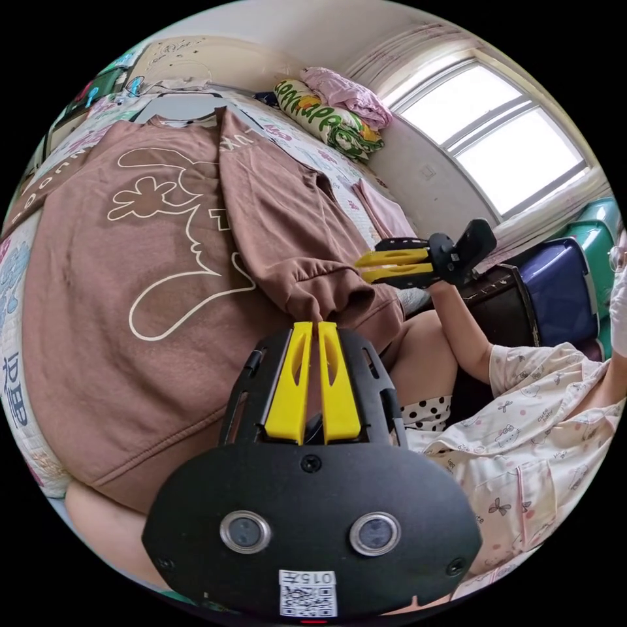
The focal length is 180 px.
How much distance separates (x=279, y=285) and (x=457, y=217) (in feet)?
5.69

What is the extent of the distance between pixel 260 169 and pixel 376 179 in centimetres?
156.6

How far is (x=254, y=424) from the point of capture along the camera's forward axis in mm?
62

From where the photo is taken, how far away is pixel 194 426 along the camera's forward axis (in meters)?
0.14

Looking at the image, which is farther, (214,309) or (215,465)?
(214,309)

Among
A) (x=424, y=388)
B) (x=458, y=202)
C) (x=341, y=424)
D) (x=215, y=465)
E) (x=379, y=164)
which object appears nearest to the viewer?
(x=215, y=465)

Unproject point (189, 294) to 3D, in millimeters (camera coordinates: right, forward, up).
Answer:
(-156, 196, 32)

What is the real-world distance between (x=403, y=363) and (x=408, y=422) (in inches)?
6.59

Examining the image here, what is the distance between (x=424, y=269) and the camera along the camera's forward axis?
0.22 m

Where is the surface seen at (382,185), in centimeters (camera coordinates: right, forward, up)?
(63.3, 137.1, 125.1)

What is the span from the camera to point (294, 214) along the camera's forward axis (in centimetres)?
36.8

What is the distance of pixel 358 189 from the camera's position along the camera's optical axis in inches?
29.11

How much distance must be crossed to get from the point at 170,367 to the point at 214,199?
0.29m

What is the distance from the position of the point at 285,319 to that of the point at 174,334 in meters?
0.15

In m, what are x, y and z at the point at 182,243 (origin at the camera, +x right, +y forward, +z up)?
(-0.189, 0.208, 0.110)

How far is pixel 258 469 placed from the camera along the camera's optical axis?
1.71 inches

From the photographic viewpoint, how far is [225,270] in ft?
0.77

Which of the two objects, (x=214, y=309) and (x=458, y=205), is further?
(x=458, y=205)

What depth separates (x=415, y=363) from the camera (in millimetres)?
457

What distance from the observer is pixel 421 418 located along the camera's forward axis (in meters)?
0.38

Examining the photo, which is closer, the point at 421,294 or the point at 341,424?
the point at 341,424

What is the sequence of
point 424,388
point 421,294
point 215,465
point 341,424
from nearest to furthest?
1. point 215,465
2. point 341,424
3. point 424,388
4. point 421,294

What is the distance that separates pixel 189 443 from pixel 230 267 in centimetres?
22.7
